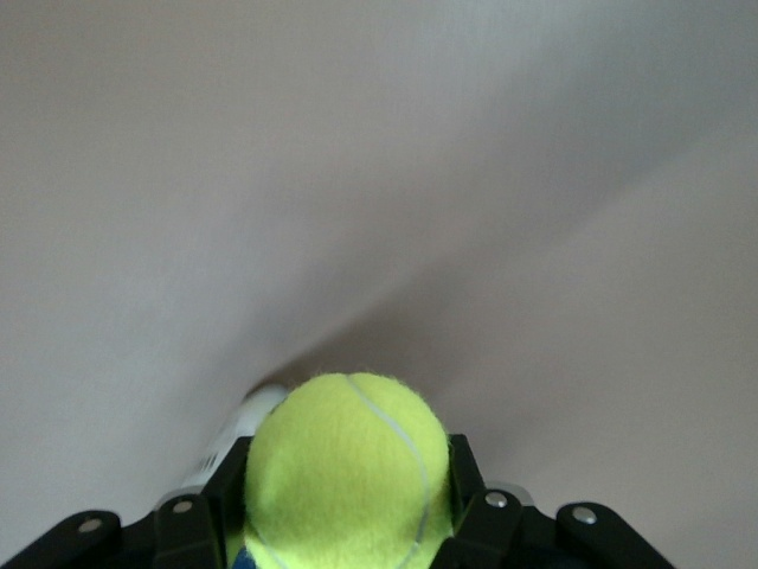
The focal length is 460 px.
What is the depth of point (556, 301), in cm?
31.0
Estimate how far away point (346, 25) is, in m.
0.260
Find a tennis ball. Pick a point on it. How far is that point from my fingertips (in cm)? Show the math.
Where the fingertips would meet: at (351, 453), depth: about 16.4 cm
Tennis ball: at (348, 488), depth: about 11.9 cm
Forward = object depth - fingertip depth = 11.9 - 16.4 = -4.5 cm
Right of the fingertips: about 0.2 cm
Down from the fingertips: about -0.7 cm
Total distance = sqrt(forward^2 + right^2 + down^2) = sqrt((-4.5)^2 + 0.2^2 + (-0.7)^2) = 4.6 cm
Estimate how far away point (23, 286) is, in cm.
32.7
